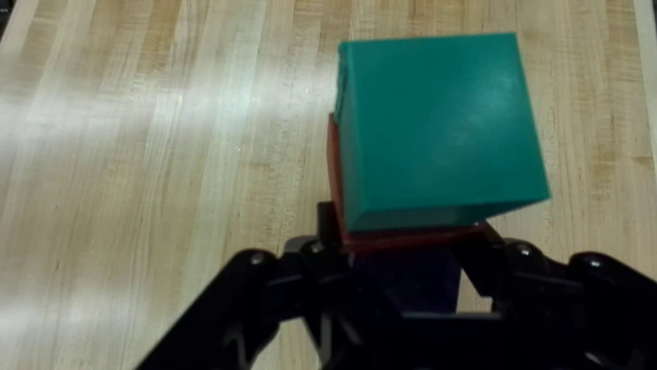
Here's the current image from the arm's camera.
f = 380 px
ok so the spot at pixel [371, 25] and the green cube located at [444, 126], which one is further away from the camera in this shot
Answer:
spot at pixel [371, 25]
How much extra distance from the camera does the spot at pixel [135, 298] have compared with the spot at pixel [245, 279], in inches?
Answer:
7.1
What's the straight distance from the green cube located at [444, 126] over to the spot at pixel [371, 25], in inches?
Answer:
11.4
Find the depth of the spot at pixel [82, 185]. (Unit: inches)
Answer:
12.0
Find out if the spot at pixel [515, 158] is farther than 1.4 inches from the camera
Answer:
Yes
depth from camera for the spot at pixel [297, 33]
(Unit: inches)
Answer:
13.5
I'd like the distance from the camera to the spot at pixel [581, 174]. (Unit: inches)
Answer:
12.2
